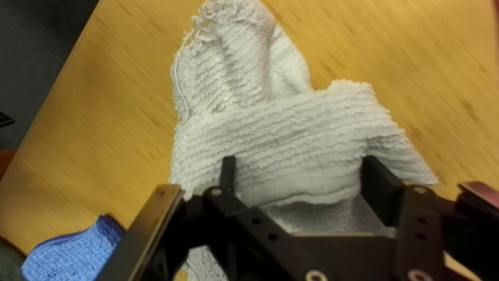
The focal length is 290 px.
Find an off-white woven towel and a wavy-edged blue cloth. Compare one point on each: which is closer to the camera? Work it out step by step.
Off-white woven towel: pixel (298, 133), depth ~ 15.7 cm
Wavy-edged blue cloth: pixel (68, 258), depth ~ 26.8 cm
Depths: 15.7 < 26.8
Closer to the camera: off-white woven towel
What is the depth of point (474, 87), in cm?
17.3
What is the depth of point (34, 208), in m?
0.277
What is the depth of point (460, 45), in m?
0.166
